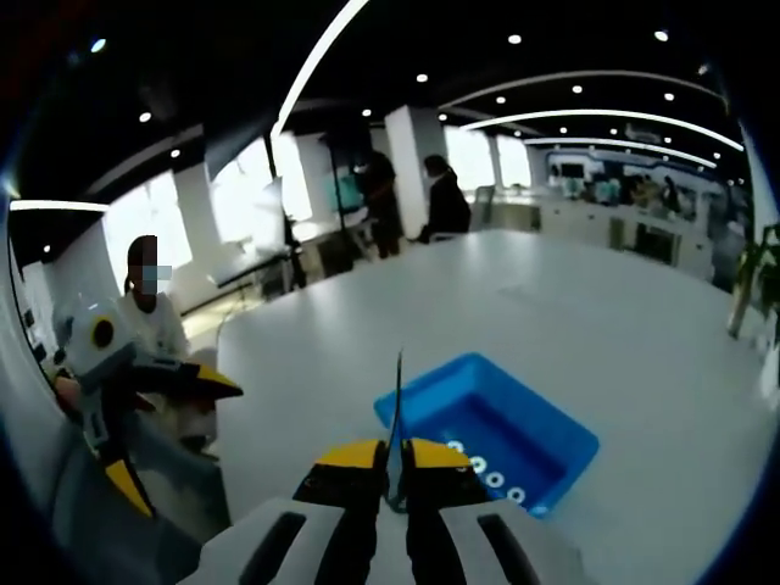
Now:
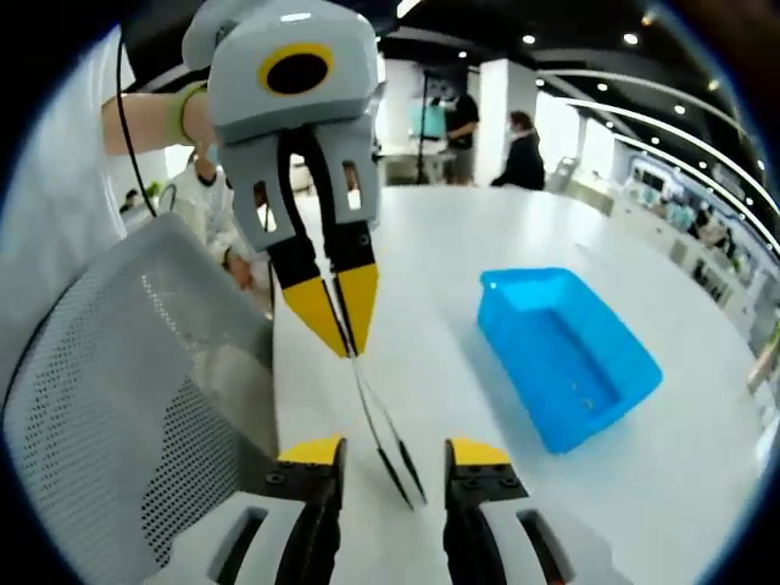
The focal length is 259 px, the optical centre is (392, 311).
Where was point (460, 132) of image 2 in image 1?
[378, 193]
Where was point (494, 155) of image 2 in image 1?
[417, 203]
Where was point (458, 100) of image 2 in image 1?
[368, 163]
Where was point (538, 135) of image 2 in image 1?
[453, 173]
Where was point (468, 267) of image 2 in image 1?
[385, 371]
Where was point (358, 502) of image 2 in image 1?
out of view
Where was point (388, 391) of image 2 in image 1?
hidden
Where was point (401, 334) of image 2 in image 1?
hidden
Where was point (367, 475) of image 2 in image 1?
out of view
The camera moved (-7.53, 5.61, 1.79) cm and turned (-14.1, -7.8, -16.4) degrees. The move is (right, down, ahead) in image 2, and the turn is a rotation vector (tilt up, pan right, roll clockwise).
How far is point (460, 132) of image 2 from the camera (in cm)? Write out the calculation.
In image 1: (378, 193)
Lens distortion: too large to triangulate
Depth ≈ 173.4 cm
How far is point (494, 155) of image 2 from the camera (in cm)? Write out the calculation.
In image 1: (417, 203)
Lens distortion: too large to triangulate
Depth ≈ 299.7 cm
